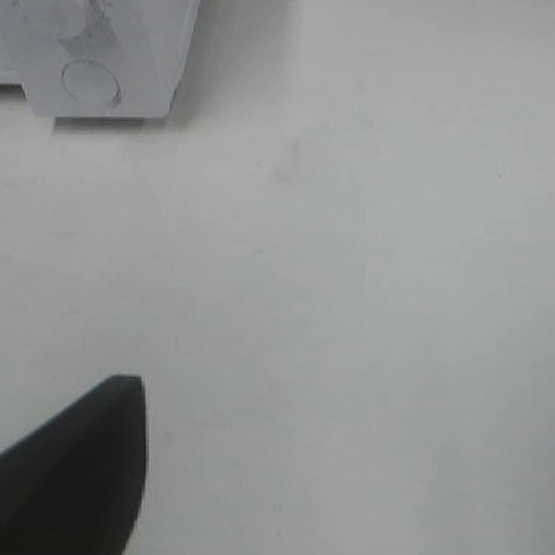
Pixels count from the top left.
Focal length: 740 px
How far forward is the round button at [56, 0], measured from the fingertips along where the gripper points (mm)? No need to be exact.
~349 millimeters.

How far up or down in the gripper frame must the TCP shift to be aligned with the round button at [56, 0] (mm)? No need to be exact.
Up 48 millimeters.

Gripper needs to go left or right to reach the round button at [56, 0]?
Left.

